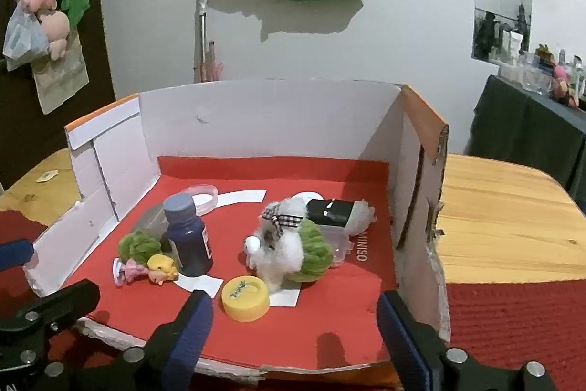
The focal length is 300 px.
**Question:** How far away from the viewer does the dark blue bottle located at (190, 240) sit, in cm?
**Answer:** Its depth is about 18.8 cm.

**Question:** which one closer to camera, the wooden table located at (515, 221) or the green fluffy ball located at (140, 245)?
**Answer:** It's the green fluffy ball.

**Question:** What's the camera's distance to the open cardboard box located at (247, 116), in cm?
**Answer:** The depth is 27.7 cm.

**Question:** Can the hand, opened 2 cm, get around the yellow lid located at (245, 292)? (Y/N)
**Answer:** N

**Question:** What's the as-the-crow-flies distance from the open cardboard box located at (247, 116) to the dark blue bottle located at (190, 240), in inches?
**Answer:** roughly 5.8 in

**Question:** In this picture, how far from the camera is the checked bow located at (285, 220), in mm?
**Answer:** Roughly 177 mm.

